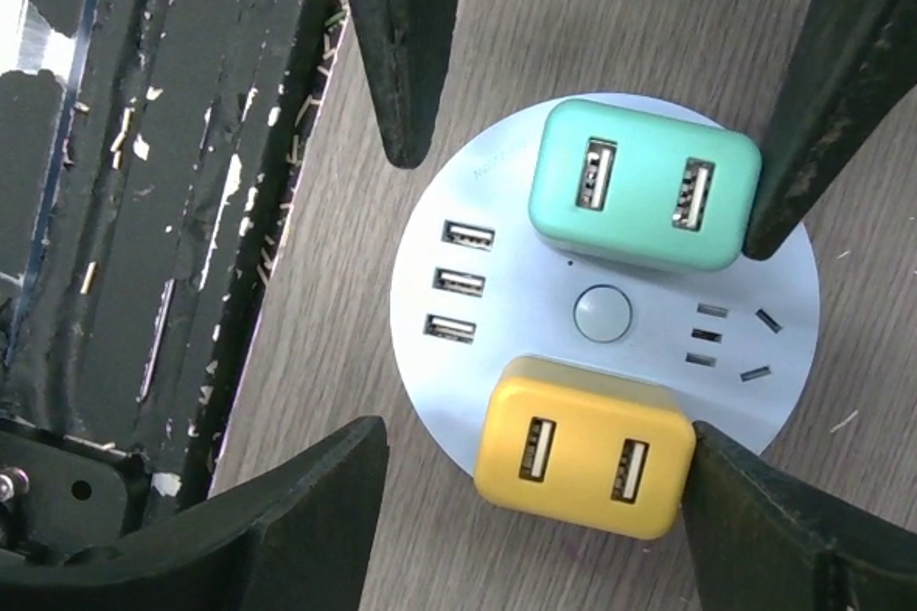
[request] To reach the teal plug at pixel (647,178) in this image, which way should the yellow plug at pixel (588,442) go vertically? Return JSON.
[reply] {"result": "up"}
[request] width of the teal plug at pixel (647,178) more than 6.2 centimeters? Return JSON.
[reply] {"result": false}
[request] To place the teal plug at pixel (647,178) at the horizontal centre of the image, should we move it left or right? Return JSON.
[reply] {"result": "left"}
